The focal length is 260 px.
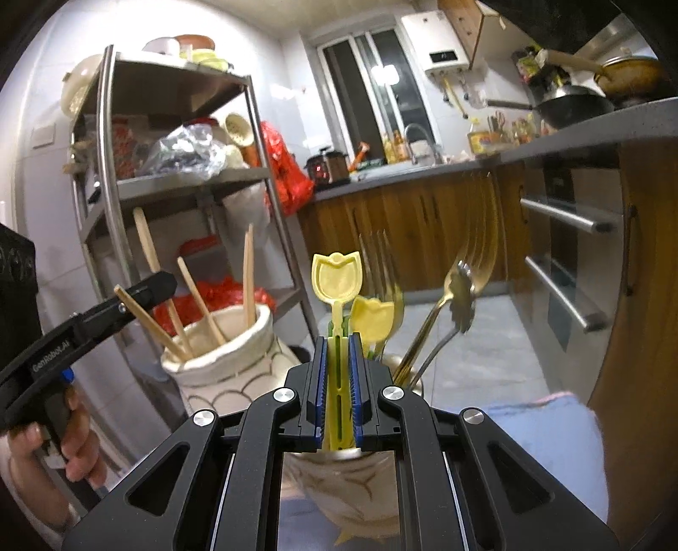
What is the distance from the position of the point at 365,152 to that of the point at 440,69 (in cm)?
93.0

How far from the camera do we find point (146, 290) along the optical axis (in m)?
0.12

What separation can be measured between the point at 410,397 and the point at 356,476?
0.05 m

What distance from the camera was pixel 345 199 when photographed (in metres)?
1.46

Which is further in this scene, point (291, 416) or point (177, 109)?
point (177, 109)

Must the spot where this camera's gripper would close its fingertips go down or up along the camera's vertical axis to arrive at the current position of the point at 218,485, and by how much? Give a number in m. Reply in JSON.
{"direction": "down", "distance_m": 0.022}

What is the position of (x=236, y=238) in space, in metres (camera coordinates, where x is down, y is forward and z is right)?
(-0.175, 1.022, -0.431)

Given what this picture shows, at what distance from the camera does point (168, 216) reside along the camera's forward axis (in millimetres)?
779

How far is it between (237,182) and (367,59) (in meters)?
1.92

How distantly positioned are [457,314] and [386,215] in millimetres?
1385

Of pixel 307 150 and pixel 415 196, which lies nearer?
pixel 415 196

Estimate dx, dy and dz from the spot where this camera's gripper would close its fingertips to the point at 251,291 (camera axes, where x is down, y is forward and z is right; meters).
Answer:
(-0.028, 0.046, -0.063)

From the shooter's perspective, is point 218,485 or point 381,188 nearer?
point 218,485

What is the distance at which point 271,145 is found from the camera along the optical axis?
1.25 metres

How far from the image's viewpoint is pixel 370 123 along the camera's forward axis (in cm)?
184.3

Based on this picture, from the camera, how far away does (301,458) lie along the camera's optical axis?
9.7 centimetres

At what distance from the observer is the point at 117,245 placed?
1.148 feet

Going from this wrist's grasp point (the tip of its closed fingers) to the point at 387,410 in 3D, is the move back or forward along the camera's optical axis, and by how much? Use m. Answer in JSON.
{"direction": "back", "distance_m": 0.055}

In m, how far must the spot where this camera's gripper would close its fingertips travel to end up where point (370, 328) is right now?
0.02

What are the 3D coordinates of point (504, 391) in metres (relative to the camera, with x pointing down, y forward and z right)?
(0.393, 0.726, 0.578)

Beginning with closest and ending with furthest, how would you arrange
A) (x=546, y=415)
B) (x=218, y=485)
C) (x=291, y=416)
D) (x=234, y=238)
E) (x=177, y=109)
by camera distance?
1. (x=218, y=485)
2. (x=291, y=416)
3. (x=546, y=415)
4. (x=177, y=109)
5. (x=234, y=238)

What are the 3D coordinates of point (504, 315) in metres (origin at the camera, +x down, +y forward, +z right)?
(0.180, 1.148, 0.848)

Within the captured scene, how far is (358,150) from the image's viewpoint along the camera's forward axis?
196.3 centimetres

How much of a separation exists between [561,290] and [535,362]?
450 millimetres

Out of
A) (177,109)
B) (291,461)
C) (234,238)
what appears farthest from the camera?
(234,238)

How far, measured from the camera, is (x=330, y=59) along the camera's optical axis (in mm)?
1695

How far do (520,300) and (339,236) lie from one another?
1.08 meters
